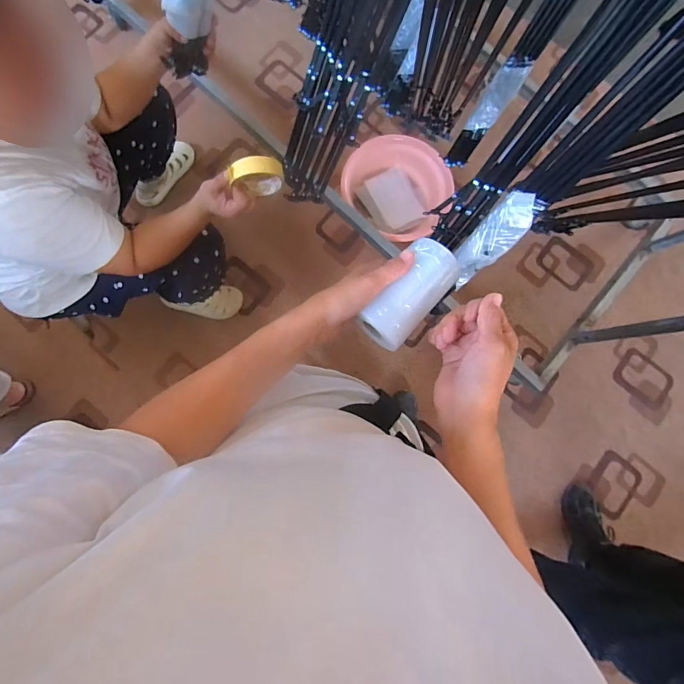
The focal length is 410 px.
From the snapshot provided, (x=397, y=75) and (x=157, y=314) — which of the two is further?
(x=157, y=314)

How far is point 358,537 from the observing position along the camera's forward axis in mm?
210

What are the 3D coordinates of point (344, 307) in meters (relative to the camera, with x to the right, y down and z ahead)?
(0.000, -0.034, 0.364)

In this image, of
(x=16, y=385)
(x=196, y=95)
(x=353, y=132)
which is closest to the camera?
(x=353, y=132)

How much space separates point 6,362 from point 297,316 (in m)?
1.278

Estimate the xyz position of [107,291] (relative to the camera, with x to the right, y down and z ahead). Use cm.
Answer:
(-53.3, -11.9, 87.0)

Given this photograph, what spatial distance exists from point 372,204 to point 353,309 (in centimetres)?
111.7

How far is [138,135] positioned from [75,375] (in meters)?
0.756

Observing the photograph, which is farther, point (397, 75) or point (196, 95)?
point (196, 95)

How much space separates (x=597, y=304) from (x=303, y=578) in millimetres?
1447

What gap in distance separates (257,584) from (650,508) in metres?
1.652

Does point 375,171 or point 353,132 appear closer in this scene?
point 353,132

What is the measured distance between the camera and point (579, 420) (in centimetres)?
143.6

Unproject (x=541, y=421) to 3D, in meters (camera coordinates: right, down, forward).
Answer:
(0.641, 0.243, 1.421)

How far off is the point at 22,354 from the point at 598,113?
148.6 centimetres

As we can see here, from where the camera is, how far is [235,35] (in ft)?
4.438

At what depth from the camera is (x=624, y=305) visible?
1567 mm

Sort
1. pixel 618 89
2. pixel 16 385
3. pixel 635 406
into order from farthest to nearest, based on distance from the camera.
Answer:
pixel 635 406 → pixel 16 385 → pixel 618 89

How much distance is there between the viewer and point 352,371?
1.370 meters

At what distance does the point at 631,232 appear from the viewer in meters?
1.576

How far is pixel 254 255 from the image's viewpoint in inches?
52.03

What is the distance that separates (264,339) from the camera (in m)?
0.354

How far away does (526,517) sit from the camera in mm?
1399
